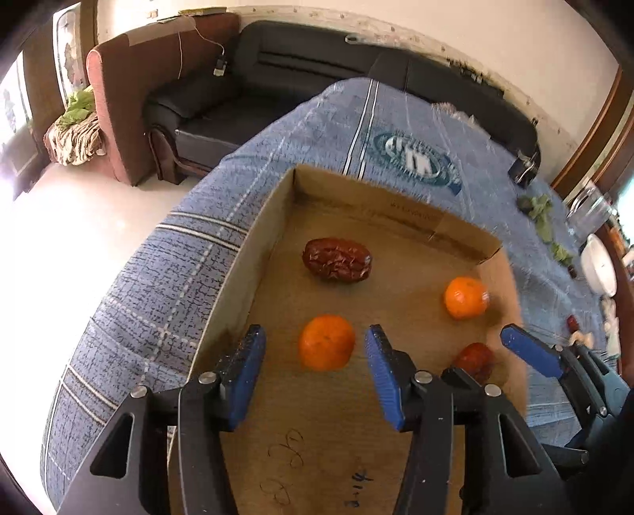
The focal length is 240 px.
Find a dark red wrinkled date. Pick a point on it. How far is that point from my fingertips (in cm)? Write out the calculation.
Where the fingertips would meet: at (315, 330), depth: about 13.1 cm
Dark red wrinkled date: at (331, 258), depth: about 15.2 cm
Forward = object depth - fingertip depth = 15.2 - 13.1 = 2.1 cm
Right of the fingertips: about 1.0 cm
Down from the fingertips: about -4.0 cm
Distance = sqrt(forward^2 + right^2 + down^2) = sqrt(2.1^2 + 1.0^2 + (-4.0)^2) = 4.6 cm
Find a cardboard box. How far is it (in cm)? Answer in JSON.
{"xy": [313, 430], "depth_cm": 11.3}
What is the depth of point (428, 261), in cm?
19.0
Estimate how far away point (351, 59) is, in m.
0.865
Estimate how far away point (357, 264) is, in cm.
15.2
